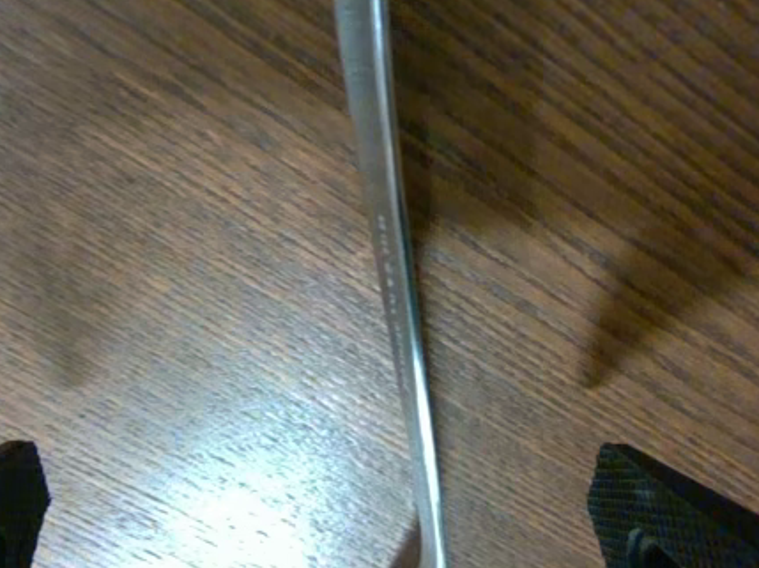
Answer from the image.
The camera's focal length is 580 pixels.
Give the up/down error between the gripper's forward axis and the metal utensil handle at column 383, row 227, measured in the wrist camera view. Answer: up: 3.6 cm
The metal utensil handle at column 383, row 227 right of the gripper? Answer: yes
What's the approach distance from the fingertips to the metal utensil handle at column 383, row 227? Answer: 1.9 cm
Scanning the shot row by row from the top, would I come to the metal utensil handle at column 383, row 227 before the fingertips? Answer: yes
